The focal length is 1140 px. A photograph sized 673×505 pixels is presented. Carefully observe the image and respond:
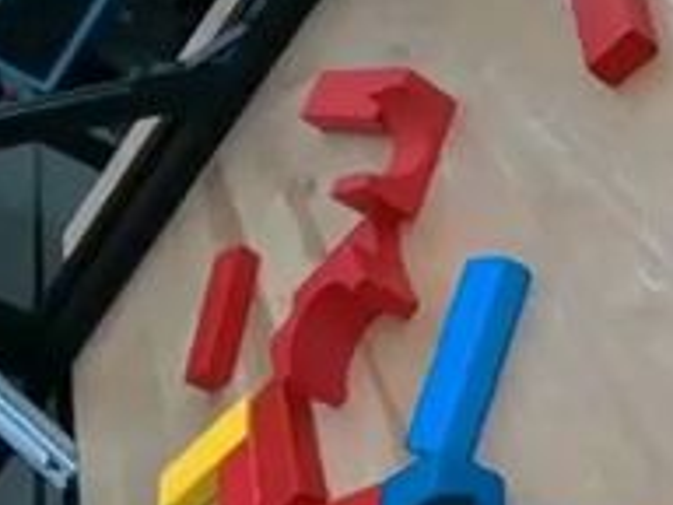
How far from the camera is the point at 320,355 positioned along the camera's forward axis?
0.497 m

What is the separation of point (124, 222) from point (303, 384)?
0.333m

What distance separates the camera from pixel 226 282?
62.6 centimetres

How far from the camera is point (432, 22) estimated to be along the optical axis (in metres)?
0.584

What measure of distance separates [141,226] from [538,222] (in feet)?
1.359

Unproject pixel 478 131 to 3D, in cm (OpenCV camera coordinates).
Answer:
(6.3, -5.3, 49.8)

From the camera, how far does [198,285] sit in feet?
2.289

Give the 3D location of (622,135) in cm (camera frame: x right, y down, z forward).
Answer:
(10.5, -4.3, 40.7)

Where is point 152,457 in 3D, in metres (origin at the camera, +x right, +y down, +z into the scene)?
(-0.096, 0.112, 0.640)

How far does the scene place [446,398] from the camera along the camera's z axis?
1.318 ft

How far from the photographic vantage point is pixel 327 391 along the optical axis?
494mm

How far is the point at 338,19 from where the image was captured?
697 mm

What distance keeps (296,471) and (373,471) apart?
4.1 centimetres

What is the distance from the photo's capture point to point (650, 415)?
0.332 metres

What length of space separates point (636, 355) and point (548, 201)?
0.314 feet

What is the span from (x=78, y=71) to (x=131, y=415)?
2.231m

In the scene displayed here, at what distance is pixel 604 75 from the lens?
42.0 centimetres
